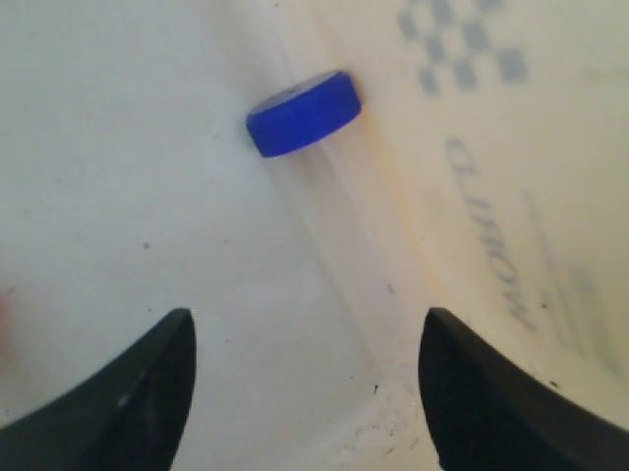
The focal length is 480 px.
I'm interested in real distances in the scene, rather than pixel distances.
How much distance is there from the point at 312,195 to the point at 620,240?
0.308ft

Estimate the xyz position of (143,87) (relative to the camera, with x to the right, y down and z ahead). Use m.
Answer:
(-0.050, -0.038, 0.145)

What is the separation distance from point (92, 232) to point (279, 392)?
0.278 feet

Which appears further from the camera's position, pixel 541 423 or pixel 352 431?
pixel 352 431

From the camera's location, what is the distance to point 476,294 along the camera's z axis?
0.491ft

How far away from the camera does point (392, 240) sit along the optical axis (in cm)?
17.4

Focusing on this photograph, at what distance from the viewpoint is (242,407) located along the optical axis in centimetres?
17.1

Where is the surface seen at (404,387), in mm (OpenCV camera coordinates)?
(35, 66, 188)

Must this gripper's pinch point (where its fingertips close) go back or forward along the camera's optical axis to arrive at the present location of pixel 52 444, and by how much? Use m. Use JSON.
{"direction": "back", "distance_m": 0.057}

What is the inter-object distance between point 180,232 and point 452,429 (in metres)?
0.10

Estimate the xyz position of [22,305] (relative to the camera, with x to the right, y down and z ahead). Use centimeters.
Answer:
(-8.6, 2.7, 14.5)

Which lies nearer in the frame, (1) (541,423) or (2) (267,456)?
(1) (541,423)

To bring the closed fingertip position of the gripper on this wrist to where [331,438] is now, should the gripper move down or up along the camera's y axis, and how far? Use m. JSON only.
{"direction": "down", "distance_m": 0.051}

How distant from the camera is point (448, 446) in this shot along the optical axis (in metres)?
0.10

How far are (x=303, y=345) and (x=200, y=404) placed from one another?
40mm

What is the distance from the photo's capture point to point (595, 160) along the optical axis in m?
0.09

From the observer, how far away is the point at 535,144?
10.2 centimetres

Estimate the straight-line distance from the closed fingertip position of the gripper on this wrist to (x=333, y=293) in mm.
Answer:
55

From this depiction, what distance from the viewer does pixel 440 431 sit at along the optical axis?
106 mm

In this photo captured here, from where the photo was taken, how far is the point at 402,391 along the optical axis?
0.19 m

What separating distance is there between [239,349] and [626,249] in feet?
0.40

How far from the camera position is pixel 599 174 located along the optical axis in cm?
9.1

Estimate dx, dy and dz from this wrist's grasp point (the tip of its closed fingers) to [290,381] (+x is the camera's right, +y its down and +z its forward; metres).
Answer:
(-0.008, 0.028, 0.055)

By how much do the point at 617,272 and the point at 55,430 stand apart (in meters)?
0.10
